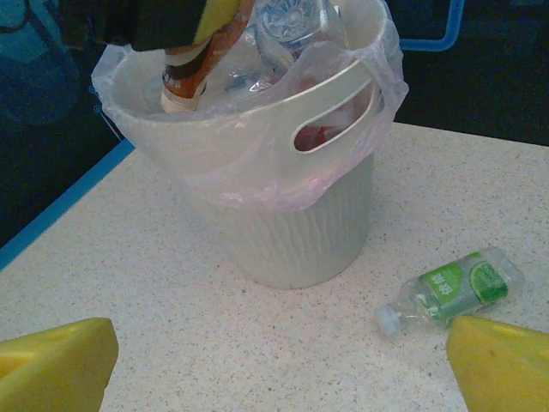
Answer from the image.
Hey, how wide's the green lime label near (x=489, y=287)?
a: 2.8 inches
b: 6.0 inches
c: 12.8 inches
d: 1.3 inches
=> d
